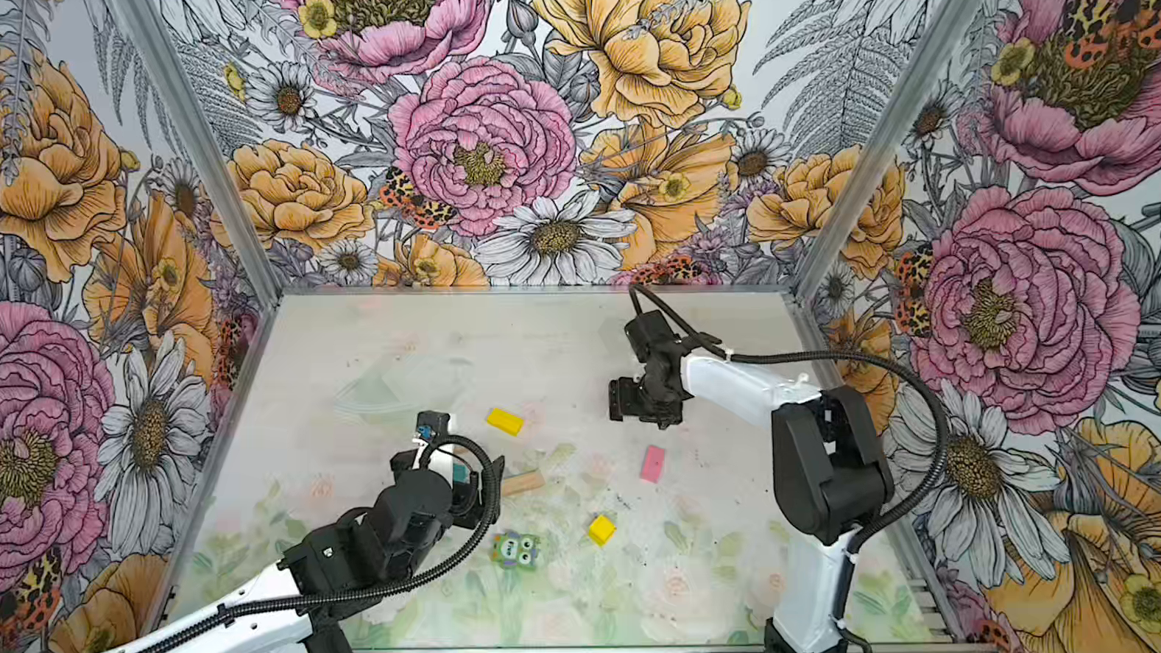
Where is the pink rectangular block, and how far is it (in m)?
(651, 467), 0.964 m
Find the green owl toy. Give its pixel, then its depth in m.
(511, 549), 0.860 m
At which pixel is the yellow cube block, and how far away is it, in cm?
(602, 529), 87.6 cm
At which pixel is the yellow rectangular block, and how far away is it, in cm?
(508, 422), 102.1 cm
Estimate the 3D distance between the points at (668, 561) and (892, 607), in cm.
32.5
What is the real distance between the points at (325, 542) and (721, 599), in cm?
60.3
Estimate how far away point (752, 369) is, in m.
0.642
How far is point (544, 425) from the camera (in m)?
1.032
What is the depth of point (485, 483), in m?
0.668
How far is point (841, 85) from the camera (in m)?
0.933
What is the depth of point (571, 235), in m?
1.166
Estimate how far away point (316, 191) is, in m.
1.085
